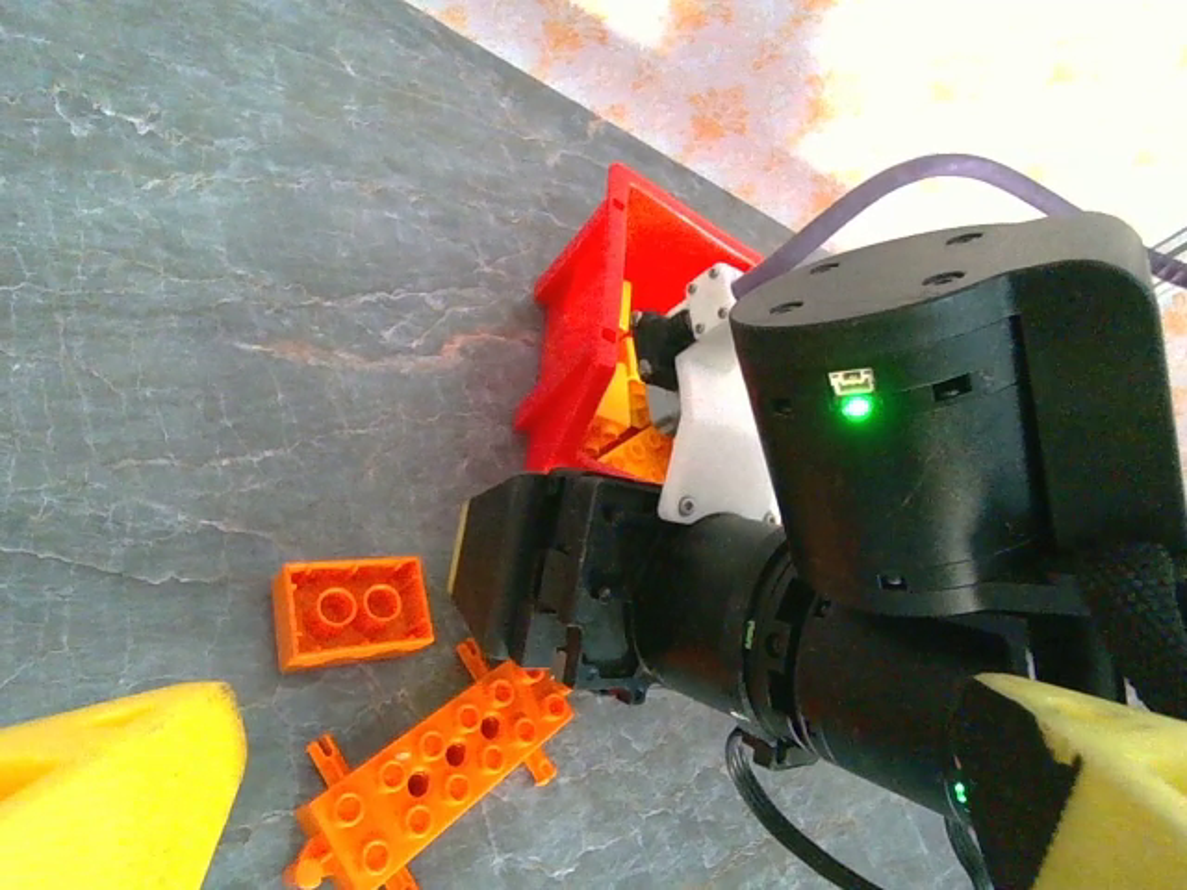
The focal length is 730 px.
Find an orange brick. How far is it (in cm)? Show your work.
Location: (353, 610)
Opposite edges: (276, 620), (426, 596)
Span in the image = √((426 - 276)² + (620 - 596)²) = 152 px
True span ≈ 5.0 cm
Distance from the camera = focal length · true span / span in the image = 730 · 5.0 / 152 = 24.0 cm
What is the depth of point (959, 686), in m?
0.142
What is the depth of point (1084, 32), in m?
0.551
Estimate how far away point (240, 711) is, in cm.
23.2
